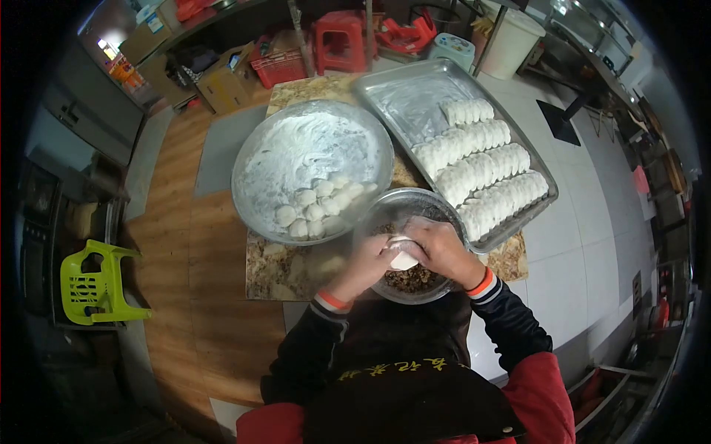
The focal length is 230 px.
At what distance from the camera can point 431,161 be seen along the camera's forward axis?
50.4 centimetres

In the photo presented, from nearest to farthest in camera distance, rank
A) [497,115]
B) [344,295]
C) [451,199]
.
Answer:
[344,295]
[451,199]
[497,115]

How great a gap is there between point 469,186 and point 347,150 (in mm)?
311

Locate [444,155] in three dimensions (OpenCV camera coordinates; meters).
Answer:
(0.205, -0.192, 0.514)

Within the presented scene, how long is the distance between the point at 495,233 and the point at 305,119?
587 millimetres

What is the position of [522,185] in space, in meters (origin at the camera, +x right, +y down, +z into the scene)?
(0.430, -0.125, 0.487)

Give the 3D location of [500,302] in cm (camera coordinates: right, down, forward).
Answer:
(22.7, 11.6, 31.0)

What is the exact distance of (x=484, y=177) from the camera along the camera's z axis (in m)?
0.497

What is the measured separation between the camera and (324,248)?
0.494 m

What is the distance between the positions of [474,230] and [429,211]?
0.369ft

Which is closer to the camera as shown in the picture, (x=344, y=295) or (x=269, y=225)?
(x=344, y=295)

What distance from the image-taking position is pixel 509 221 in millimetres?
477

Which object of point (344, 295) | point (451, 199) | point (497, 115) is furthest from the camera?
point (497, 115)

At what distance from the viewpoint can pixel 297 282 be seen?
47.0 cm

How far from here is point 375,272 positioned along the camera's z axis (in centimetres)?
34.1

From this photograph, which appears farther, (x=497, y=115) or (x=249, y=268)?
(x=497, y=115)

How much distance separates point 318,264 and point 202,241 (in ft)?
2.954

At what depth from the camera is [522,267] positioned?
461 millimetres

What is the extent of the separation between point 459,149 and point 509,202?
0.601 feet

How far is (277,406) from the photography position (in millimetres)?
238

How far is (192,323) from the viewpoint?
2.964 ft

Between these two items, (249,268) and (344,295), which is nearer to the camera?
(344,295)

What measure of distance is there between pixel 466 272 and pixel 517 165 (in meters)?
0.414
